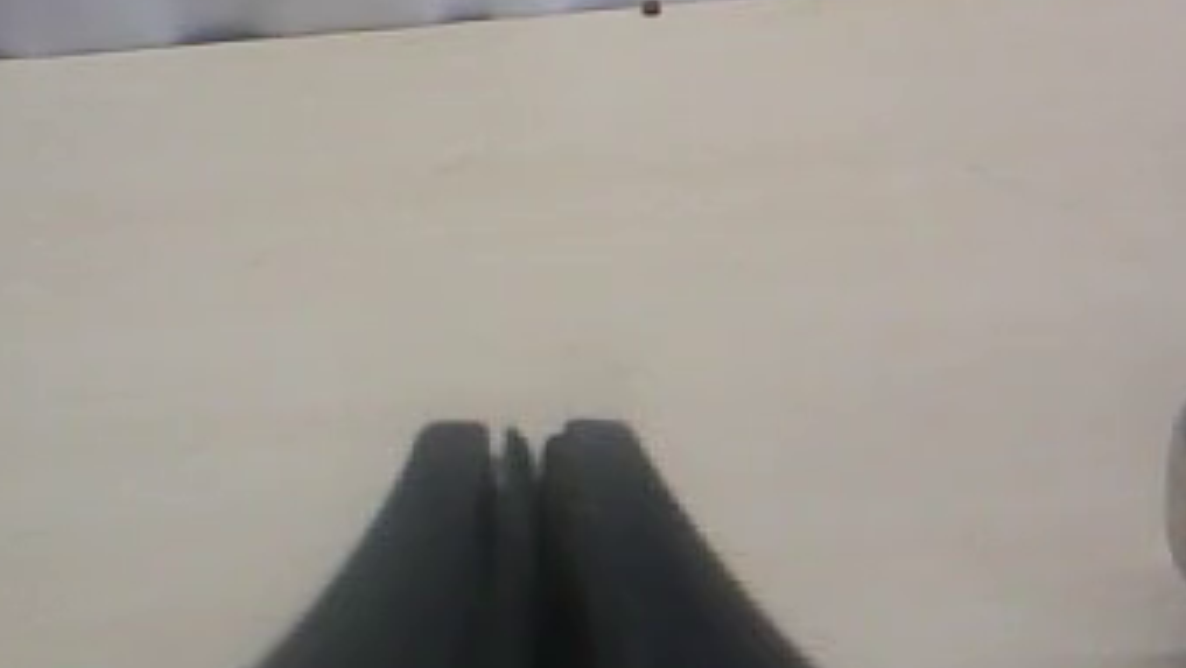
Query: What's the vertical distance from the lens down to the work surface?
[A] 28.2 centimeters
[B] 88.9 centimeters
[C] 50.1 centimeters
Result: A
